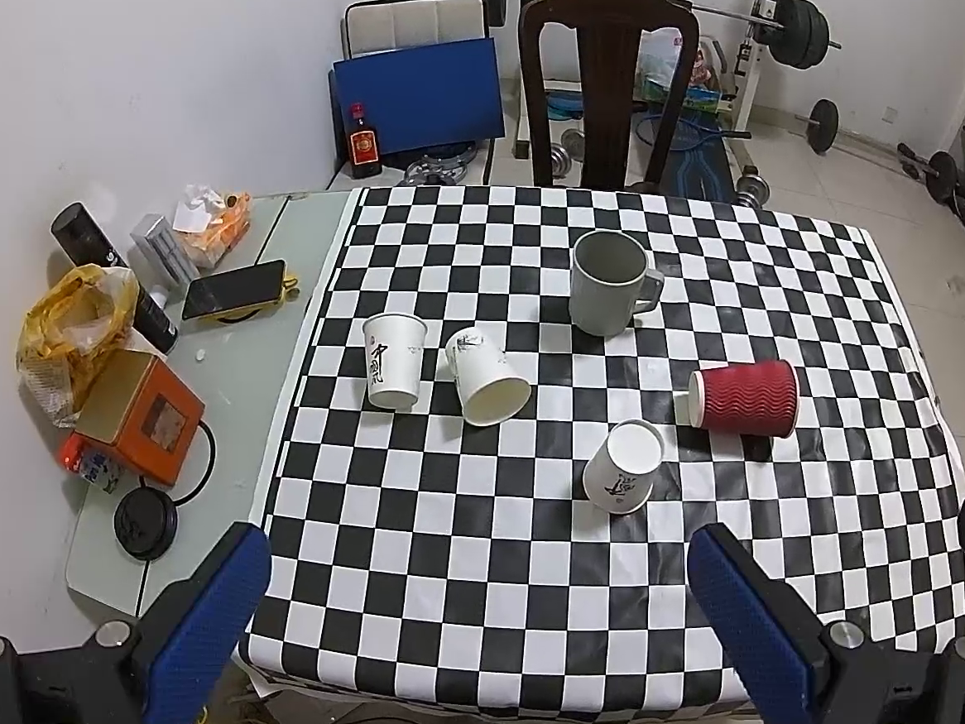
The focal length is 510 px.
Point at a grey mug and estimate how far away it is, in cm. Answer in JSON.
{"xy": [607, 285], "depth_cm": 52.5}
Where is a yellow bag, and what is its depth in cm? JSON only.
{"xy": [71, 338], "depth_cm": 42.8}
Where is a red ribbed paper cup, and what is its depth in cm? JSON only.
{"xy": [746, 398], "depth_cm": 47.8}
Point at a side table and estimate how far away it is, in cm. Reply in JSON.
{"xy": [241, 424], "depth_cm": 58.3}
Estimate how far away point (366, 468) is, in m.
0.542
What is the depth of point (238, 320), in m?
0.671
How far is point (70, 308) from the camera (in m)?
0.447
